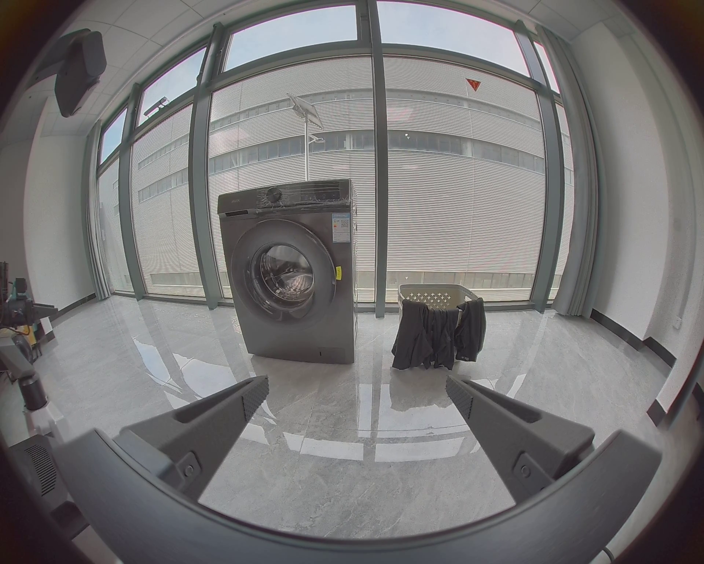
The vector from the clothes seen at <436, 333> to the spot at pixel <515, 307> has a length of 1.22 m.
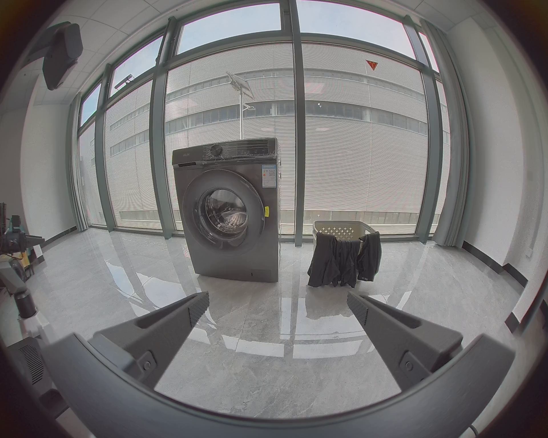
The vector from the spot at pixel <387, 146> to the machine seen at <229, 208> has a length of 1.51 m.
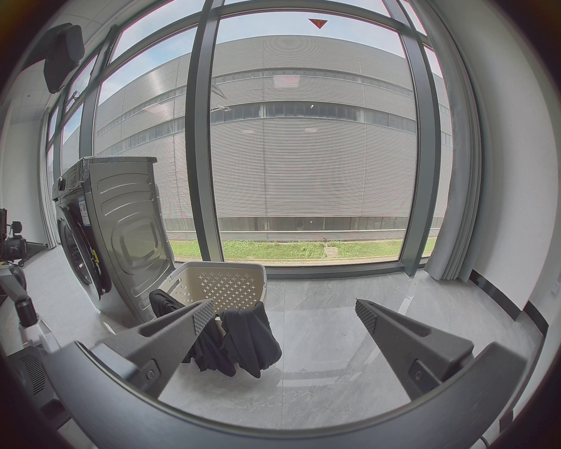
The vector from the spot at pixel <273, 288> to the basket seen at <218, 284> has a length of 0.41 m.
